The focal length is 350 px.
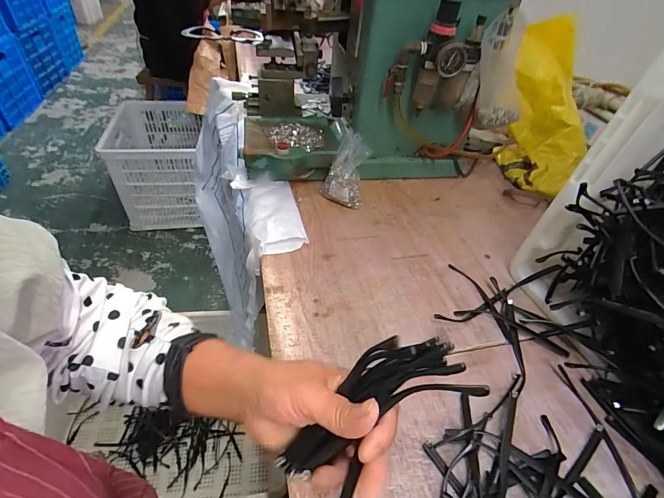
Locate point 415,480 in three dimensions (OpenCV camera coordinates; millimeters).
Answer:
(77, 213, 318)

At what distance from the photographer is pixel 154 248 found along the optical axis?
1524 millimetres

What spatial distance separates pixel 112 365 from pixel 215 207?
785 mm

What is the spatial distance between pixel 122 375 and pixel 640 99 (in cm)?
53.7

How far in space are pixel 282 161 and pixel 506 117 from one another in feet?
1.232

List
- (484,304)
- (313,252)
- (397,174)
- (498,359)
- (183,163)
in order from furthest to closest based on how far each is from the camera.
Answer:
(183,163) > (397,174) > (313,252) > (484,304) > (498,359)

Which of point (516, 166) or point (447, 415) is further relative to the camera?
point (516, 166)

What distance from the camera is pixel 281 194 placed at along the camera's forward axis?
1.988 ft

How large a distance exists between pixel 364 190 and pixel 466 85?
9.39 inches

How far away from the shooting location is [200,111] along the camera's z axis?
154.7cm

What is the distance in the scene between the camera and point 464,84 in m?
0.546

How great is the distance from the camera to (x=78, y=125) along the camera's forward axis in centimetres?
218.2

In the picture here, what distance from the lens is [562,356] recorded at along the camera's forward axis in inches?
16.69

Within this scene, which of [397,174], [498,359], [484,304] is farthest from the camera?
[397,174]

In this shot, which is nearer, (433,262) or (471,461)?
(471,461)

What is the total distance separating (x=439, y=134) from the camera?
0.650 m

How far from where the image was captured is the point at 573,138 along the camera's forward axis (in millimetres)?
665

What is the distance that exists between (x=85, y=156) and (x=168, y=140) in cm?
52.0

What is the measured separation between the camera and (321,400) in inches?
8.56

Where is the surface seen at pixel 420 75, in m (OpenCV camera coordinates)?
(0.135, -0.264, 0.526)

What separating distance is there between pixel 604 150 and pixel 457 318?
0.818 ft

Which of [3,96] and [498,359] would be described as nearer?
[498,359]

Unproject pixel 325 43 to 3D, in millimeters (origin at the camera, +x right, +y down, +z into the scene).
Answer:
(-24, -783, 1317)
